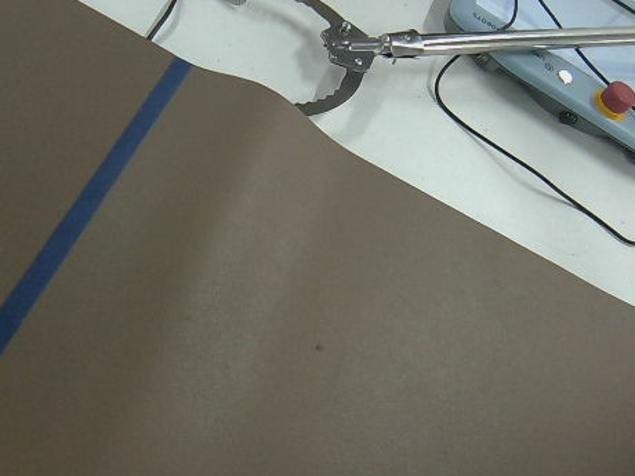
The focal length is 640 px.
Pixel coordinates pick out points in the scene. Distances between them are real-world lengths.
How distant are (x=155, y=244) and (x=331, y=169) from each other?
108 mm

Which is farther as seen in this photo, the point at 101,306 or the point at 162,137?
the point at 162,137

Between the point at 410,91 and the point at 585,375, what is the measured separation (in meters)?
0.307

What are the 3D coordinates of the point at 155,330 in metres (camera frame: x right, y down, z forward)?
(-0.066, 0.038, 0.260)

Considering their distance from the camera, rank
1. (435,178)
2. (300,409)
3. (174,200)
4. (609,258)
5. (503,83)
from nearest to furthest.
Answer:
(300,409) → (174,200) → (435,178) → (609,258) → (503,83)

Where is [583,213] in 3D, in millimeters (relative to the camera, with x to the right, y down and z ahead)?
(234, -22, 582)

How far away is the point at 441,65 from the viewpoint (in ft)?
1.979

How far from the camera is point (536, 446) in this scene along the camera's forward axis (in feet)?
1.013

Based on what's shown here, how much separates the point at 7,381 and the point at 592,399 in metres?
0.277

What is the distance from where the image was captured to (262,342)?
277mm

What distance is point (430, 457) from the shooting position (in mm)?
283

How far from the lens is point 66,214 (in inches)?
10.56

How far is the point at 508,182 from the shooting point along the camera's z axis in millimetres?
563

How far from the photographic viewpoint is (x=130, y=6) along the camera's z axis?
0.486 metres

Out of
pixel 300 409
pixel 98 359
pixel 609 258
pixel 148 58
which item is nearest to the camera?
pixel 98 359

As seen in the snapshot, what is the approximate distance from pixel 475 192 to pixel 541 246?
7.0 cm

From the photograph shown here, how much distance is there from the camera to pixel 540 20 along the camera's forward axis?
0.646m

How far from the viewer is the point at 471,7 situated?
607 millimetres

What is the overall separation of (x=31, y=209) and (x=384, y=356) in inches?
6.65

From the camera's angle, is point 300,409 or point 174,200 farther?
point 174,200

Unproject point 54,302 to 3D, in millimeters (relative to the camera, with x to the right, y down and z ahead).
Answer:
(-104, 26, 248)

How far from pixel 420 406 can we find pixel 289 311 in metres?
0.073

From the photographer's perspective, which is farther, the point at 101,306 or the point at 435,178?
the point at 435,178
